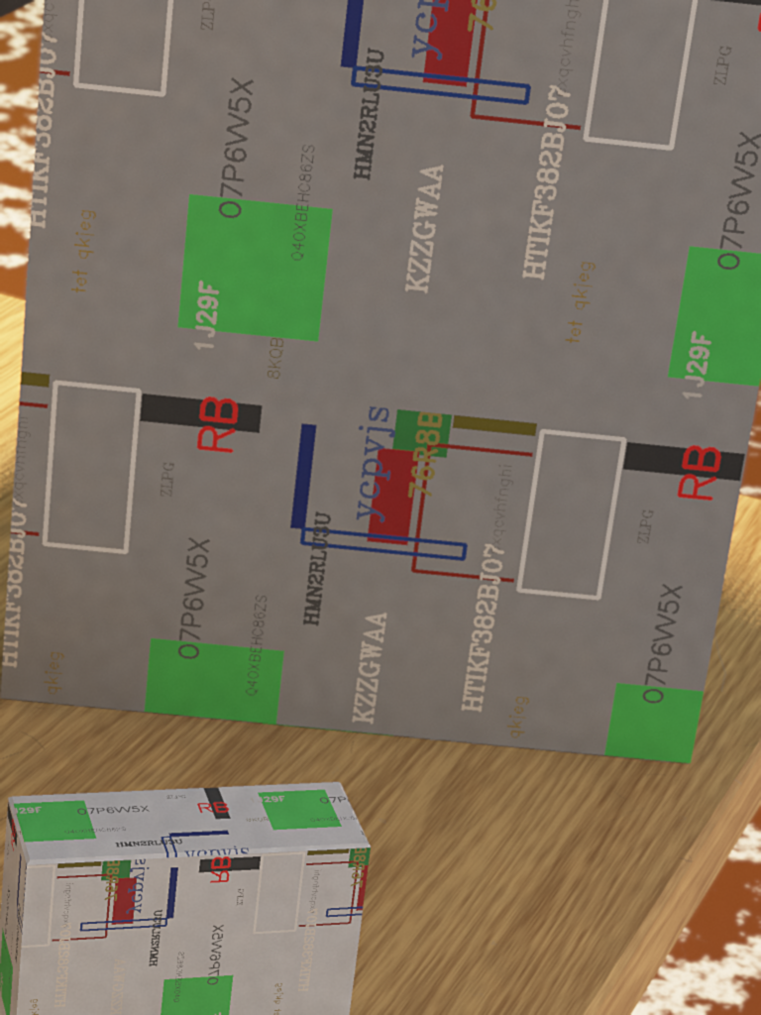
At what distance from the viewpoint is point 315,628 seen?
0.844 metres

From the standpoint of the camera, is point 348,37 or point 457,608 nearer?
point 348,37

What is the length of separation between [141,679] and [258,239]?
142 millimetres

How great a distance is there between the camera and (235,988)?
0.683 meters

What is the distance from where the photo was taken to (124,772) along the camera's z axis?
82.6 centimetres

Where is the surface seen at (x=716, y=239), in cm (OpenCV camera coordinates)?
(9.2, -7.4, 79.3)

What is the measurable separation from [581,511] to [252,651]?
0.346ft

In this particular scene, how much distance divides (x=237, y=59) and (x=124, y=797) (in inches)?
8.22

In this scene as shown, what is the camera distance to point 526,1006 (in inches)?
29.29

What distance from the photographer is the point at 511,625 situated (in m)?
0.844

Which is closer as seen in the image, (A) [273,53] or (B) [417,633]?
(A) [273,53]

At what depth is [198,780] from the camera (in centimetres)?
82.6

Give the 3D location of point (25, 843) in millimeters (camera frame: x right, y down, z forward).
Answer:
(-81, 76, 659)

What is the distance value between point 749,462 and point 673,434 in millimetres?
1794

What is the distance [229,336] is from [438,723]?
0.137 metres

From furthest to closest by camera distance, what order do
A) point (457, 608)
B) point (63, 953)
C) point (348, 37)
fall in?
point (457, 608) → point (348, 37) → point (63, 953)

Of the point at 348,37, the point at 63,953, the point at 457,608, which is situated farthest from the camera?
the point at 457,608

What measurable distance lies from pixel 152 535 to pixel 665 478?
0.485 ft

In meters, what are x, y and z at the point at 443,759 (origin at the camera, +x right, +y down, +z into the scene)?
(0.019, 0.074, 0.852)

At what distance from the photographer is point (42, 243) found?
793 millimetres

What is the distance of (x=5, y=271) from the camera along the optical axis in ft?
9.223

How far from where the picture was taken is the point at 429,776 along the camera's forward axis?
2.764 ft
